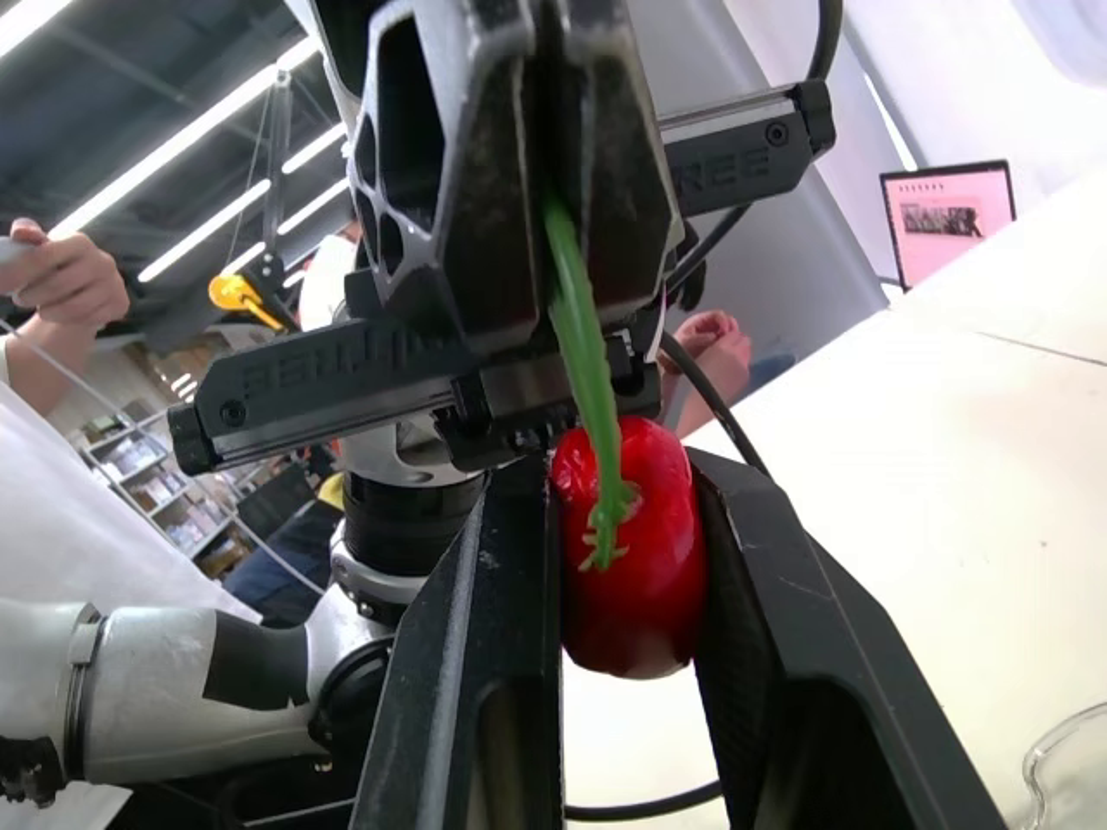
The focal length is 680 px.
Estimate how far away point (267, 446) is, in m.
0.109
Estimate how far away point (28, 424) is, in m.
0.643
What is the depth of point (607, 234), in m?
0.063
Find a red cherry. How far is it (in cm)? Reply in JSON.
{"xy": [633, 552], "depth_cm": 7.1}
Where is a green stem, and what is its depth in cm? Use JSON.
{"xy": [582, 355], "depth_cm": 6.6}
